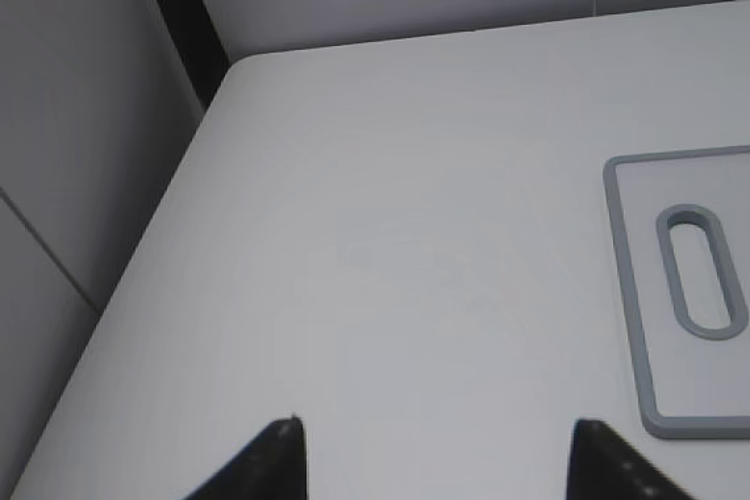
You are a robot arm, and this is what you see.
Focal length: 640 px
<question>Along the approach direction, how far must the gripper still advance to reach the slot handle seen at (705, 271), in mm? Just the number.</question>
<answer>292</answer>
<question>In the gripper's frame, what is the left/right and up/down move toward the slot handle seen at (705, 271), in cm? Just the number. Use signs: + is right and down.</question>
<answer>[+17.4, +5.7]</answer>
